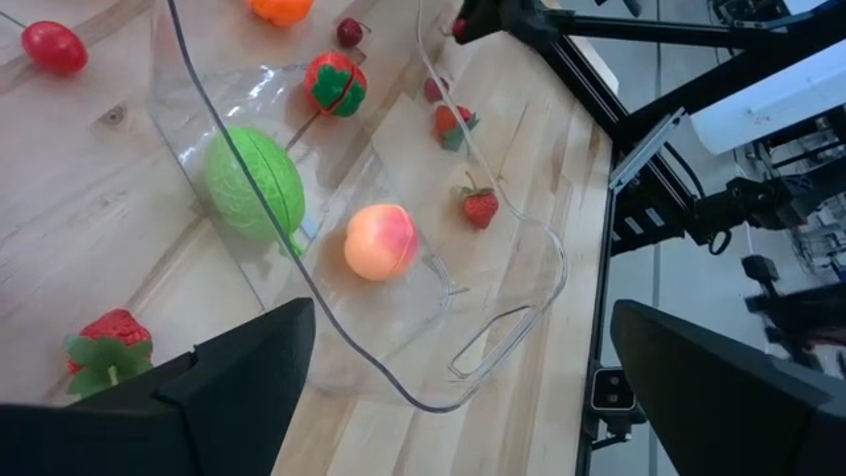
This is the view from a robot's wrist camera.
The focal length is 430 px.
Query: Of the green fruit @ (235, 193) and the peach, how many sit further right in the photo than the peach: none or one?
Result: None
Query: If an object at the centre and the green fruit @ (235, 193) were listed from left to right, would the green fruit @ (235, 193) be listed before or after the centre object?
Result: Before
